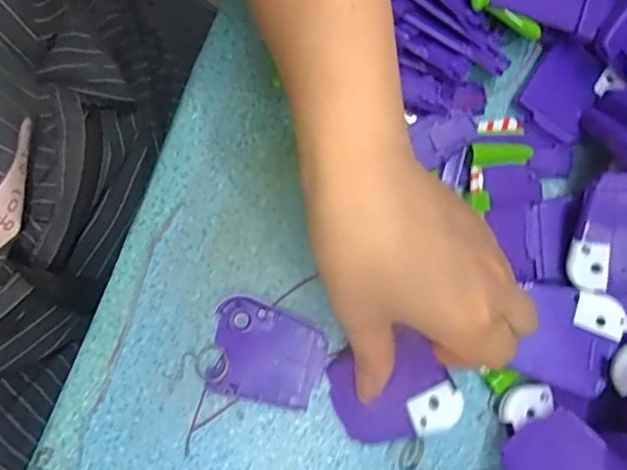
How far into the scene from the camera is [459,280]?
0.232 m

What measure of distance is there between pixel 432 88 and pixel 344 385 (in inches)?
6.59

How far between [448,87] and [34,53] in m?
0.233

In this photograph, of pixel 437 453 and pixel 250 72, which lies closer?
pixel 437 453

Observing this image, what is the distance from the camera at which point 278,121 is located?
1.099ft

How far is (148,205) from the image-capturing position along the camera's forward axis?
324mm

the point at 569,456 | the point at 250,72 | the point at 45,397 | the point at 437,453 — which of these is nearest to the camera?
the point at 569,456

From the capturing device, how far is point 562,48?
333 millimetres

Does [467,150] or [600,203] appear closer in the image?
[600,203]

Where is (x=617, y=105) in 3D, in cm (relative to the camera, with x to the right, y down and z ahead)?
(16.7, -7.2, 31.5)

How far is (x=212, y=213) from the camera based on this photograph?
0.325 m

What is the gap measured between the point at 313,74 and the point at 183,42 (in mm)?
300

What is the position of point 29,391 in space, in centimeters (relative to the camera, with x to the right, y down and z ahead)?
(-19.7, 10.9, 40.2)

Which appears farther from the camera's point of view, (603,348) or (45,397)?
(45,397)

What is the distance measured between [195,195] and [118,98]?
0.131m

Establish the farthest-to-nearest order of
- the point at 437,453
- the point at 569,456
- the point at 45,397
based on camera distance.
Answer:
the point at 45,397, the point at 437,453, the point at 569,456

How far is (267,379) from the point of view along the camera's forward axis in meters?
0.310

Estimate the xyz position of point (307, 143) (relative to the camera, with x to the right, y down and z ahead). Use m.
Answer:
(-0.002, -0.037, 0.233)

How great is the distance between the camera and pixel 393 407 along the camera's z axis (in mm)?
289

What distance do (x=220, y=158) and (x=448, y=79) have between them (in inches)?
5.31

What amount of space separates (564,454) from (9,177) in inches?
12.25

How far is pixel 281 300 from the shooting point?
1.044 ft

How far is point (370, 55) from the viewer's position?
0.234 m
